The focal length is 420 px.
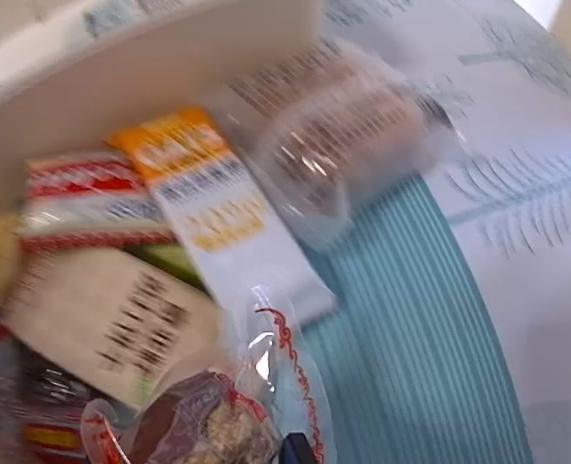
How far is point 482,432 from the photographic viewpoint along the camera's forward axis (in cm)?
16.6

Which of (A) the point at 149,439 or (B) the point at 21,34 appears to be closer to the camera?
(A) the point at 149,439

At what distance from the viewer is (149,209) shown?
0.587ft

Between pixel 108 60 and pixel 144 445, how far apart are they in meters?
0.164

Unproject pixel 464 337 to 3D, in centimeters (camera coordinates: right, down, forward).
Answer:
(8.9, 4.6, 18.6)

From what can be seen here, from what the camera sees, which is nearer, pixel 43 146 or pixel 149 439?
pixel 149 439

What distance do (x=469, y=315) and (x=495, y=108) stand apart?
0.151 meters

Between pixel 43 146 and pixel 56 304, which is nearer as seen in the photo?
pixel 56 304

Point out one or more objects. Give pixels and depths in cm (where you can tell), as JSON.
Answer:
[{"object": "orange oat bar", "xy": [218, 192], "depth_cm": 17.9}, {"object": "white bin", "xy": [90, 91], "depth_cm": 18.1}, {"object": "beige cracker pack", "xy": [124, 314], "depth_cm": 16.2}, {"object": "clear nut-and-date pack", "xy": [199, 463]}]

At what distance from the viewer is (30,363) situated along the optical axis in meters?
0.163

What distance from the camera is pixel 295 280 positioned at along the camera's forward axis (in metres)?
0.169

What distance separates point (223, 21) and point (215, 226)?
0.328 ft

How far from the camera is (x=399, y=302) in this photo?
0.194 metres

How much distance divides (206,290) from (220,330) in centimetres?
1.8

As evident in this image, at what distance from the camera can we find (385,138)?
0.186 metres

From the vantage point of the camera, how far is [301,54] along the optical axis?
21.3 centimetres

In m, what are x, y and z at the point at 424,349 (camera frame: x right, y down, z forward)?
(0.067, 0.051, 0.184)

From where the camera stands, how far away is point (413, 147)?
19.6 centimetres
